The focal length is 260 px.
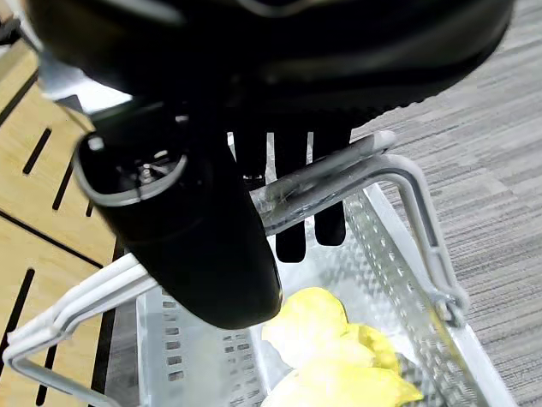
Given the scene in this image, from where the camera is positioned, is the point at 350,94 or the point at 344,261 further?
the point at 344,261

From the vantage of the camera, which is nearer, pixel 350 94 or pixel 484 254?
pixel 350 94

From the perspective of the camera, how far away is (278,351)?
32.6 centimetres

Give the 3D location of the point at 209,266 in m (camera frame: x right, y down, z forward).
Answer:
(-0.017, 0.018, 0.073)

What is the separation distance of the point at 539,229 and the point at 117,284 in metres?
0.831

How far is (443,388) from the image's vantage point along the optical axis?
24.2 cm

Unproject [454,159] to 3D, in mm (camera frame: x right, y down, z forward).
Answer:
(545, -130, 773)

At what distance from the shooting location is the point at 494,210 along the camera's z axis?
25.33 inches

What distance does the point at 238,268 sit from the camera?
7.7 cm

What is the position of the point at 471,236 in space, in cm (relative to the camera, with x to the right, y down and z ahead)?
(48.3, 7.9, 62.0)

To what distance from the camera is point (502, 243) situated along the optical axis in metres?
0.589

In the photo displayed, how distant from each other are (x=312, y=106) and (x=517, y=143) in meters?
0.989

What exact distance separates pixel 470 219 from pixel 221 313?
0.761 metres

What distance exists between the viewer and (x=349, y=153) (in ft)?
0.305

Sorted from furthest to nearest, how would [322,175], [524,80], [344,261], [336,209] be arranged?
1. [524,80]
2. [344,261]
3. [336,209]
4. [322,175]

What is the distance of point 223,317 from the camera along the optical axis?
8.9 centimetres

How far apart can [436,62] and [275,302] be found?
8.7cm

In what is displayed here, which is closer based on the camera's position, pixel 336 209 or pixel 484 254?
pixel 336 209

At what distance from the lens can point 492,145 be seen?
76.9cm

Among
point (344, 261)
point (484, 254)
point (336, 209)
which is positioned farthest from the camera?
point (484, 254)

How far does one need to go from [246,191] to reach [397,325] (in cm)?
33.0

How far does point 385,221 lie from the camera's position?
24.0 cm

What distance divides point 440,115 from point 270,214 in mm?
1044
